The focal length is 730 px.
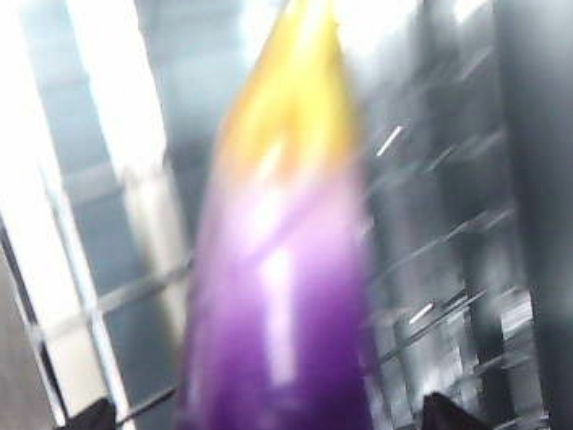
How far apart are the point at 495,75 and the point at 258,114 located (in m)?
0.174

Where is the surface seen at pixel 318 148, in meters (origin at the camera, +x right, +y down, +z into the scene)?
(0.006, -0.012, 0.130)

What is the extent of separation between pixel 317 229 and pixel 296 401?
0.030m

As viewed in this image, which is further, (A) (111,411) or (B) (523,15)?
(B) (523,15)

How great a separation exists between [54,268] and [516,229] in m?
0.178

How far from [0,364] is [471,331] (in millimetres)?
182

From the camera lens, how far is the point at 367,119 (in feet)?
0.871

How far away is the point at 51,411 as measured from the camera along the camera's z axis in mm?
217

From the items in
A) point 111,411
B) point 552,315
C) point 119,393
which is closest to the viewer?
point 111,411

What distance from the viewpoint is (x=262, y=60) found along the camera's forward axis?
139mm

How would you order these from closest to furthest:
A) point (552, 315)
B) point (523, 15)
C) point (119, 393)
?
1. point (119, 393)
2. point (523, 15)
3. point (552, 315)

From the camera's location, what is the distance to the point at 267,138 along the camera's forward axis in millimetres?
131

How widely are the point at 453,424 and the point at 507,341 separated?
0.207 m

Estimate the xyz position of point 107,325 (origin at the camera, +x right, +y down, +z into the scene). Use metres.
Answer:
(-0.055, 0.034, 0.225)

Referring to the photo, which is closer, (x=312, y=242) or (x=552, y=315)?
(x=312, y=242)

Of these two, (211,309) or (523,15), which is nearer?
(211,309)

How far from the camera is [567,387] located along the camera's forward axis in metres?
0.296

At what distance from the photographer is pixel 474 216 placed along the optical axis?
0.959 ft

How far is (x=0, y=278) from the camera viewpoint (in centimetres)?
20.6

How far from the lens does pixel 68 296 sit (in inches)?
8.52

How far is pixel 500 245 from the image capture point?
0.966ft

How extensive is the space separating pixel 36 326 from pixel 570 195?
194 mm

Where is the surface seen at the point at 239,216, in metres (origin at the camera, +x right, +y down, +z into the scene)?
(-0.008, 0.000, 0.130)
